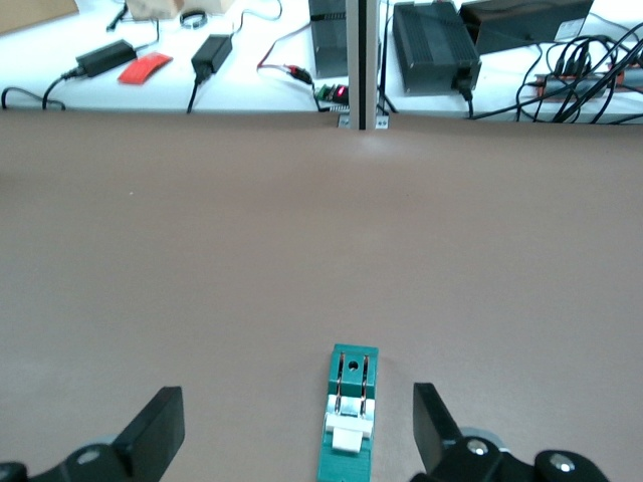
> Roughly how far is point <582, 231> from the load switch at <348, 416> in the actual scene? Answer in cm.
roughly 35.6 centimetres
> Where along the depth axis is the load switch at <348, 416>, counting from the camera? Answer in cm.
Approximately 32.6 centimetres.
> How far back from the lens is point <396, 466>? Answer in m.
About 0.330 metres.
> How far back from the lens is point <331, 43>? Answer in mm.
Close to 672 millimetres.
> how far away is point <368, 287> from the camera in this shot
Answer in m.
Around 0.436 metres.
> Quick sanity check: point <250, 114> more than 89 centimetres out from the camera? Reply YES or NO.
NO
